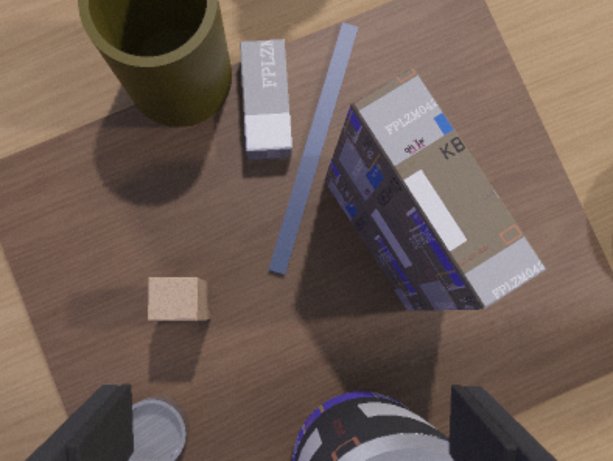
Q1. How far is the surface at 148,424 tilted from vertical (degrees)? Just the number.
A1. 90

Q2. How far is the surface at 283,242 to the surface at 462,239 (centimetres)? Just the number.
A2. 12

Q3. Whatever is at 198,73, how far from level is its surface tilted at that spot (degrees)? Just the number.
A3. 90

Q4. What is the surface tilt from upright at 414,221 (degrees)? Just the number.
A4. 0

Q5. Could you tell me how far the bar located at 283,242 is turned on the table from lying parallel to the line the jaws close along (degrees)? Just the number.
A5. 74

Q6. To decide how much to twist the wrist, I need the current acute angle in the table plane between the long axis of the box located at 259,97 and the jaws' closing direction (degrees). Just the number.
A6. 86

